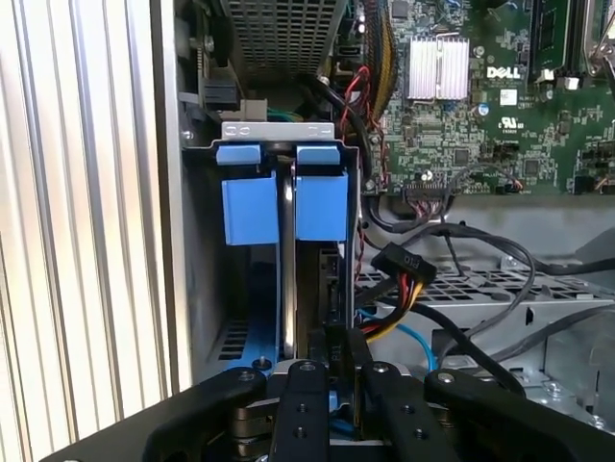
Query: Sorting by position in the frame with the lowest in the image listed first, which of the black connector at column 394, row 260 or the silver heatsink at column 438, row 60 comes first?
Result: the black connector
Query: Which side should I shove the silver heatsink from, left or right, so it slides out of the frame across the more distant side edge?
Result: right
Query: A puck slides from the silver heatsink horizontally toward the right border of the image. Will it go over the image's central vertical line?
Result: no
